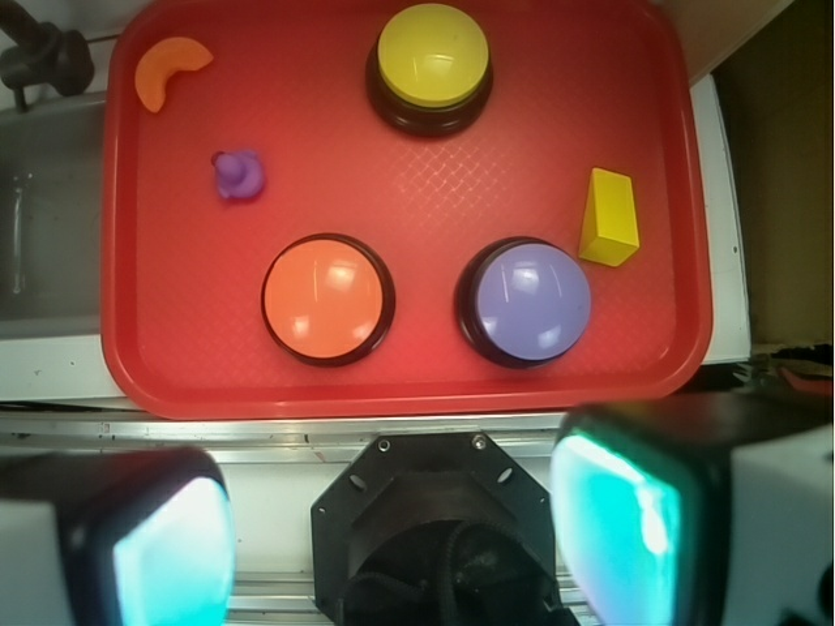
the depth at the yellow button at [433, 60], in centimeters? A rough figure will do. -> Estimated at 26 cm.
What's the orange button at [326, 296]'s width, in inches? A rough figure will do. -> Around 3 in, I'd say.
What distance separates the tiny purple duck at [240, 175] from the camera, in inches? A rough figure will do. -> I'd say 11 in.
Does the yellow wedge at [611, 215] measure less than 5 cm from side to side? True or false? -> true
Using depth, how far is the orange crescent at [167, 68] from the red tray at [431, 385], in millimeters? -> 281 mm
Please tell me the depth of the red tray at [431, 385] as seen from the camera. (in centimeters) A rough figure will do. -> Approximately 28 cm.
